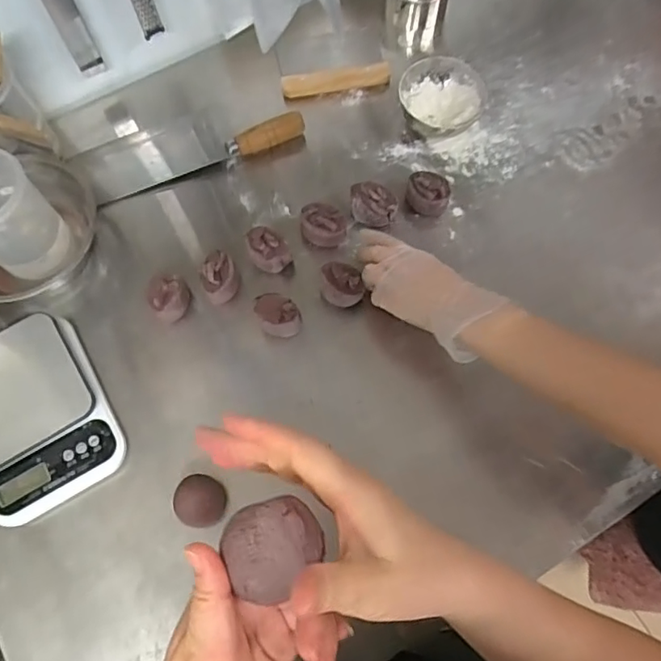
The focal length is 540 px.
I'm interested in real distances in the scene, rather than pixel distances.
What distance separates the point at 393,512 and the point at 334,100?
61.7 cm

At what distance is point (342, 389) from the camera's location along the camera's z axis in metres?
0.626

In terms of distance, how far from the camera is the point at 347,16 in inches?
30.38

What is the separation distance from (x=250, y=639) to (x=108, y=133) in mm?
740

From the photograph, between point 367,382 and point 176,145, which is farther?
point 176,145

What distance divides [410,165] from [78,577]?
612 millimetres

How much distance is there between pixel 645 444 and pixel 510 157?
17.46 inches

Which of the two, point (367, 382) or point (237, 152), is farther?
point (237, 152)

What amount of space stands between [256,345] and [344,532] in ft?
1.332

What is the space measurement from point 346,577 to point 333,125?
64.6 cm

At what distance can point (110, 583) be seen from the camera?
1.807ft

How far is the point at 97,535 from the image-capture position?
0.562m

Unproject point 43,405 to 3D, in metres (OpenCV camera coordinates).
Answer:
(-0.416, 0.108, 0.781)

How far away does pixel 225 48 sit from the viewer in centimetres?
77.7

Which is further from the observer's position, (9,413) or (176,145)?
(176,145)

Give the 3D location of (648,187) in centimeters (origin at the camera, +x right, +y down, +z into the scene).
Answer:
(39.8, -17.9, 67.6)

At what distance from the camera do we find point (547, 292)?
649 mm

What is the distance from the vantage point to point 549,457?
1.988 ft

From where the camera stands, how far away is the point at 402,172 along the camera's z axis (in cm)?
71.0

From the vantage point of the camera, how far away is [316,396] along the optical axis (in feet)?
2.012

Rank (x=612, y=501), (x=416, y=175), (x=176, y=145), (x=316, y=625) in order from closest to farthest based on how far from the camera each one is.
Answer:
(x=316, y=625), (x=612, y=501), (x=416, y=175), (x=176, y=145)

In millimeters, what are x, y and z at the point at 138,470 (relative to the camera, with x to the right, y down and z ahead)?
(-209, 152, 586)

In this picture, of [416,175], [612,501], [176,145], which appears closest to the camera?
[612,501]
